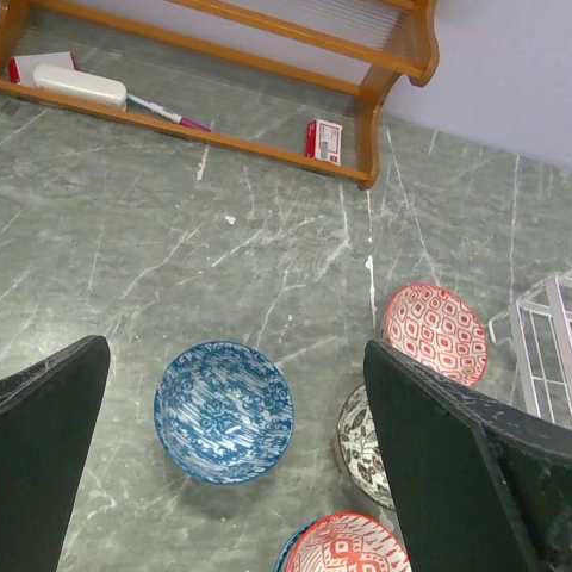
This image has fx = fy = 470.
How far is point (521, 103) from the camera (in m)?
0.681
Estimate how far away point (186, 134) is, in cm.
56.7
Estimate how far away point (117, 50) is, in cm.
62.3
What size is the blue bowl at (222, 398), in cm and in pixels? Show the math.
True span: about 11.7 cm
Opposite edges: (223, 342), (223, 484)
Apparent span = 484 - 342 = 142 px
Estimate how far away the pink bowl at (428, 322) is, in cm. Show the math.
True span: about 11.3 cm
Opposite edges: (391, 302), (487, 357)
Apparent span = sqrt((487 - 391)^2 + (357 - 302)^2) = 111 px
Depth = focal length * true span / apparent span = 470 * 11.3 / 111 = 47.8 cm
